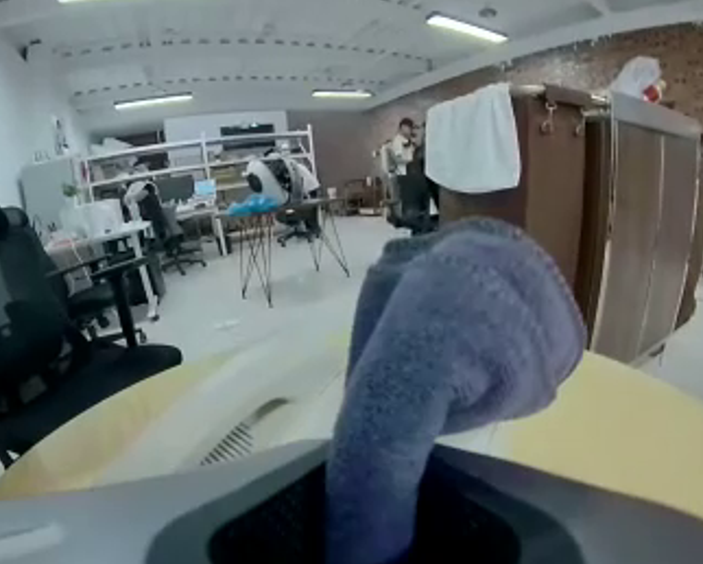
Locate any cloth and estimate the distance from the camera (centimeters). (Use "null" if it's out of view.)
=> x=450, y=357, 8 centimetres
